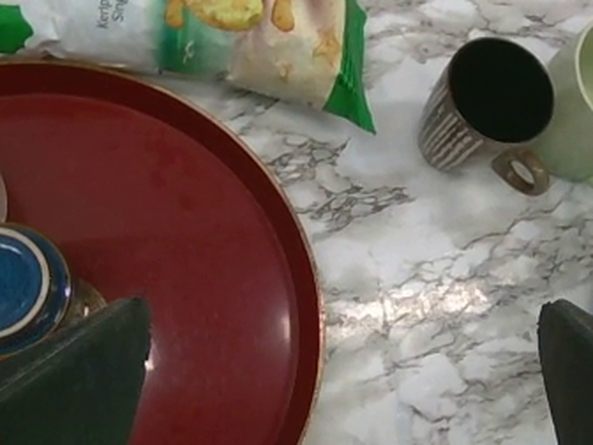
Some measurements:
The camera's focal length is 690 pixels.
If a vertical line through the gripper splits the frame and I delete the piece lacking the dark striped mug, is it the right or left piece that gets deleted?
Left
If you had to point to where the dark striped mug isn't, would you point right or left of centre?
Left
